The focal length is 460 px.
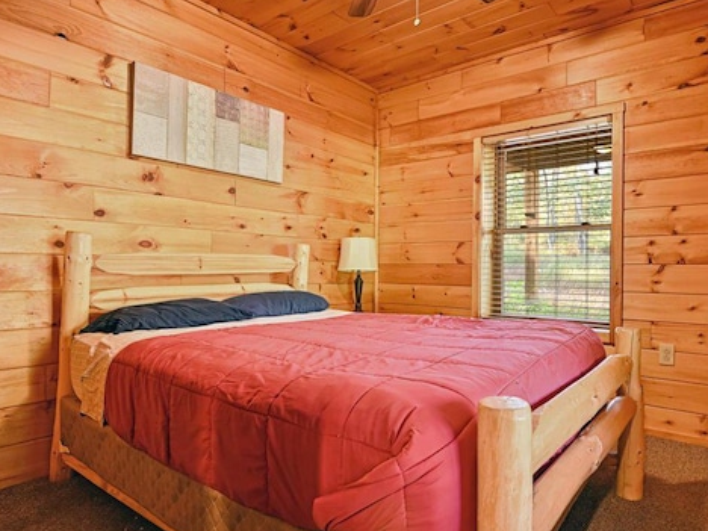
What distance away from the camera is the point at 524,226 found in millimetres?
3326

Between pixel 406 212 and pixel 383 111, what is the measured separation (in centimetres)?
95

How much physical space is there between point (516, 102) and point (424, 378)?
272 centimetres

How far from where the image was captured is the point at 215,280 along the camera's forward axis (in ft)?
9.77

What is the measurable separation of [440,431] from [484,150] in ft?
9.62

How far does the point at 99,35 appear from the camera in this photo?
2.51 metres

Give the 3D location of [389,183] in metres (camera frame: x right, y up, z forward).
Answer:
(0.32, 0.71, 4.03)

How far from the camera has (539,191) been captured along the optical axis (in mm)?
3253

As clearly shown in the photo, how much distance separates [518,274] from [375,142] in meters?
1.72

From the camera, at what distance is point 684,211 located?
2529mm

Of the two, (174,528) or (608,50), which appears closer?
(174,528)

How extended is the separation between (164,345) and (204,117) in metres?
1.64

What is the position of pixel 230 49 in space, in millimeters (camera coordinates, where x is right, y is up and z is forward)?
(-784, 1399, 3079)

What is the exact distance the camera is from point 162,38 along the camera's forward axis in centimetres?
276

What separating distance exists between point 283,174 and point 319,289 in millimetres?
911

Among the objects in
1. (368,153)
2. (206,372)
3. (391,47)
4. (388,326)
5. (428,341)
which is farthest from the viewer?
(368,153)

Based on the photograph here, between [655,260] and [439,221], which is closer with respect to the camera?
[655,260]

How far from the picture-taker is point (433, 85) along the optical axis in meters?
3.74

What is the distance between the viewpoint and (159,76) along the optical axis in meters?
2.69

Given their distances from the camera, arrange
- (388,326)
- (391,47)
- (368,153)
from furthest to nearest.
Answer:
(368,153), (391,47), (388,326)

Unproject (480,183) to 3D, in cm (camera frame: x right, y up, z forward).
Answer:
(97, 62, 346)

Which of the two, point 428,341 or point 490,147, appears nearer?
point 428,341

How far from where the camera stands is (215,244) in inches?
117
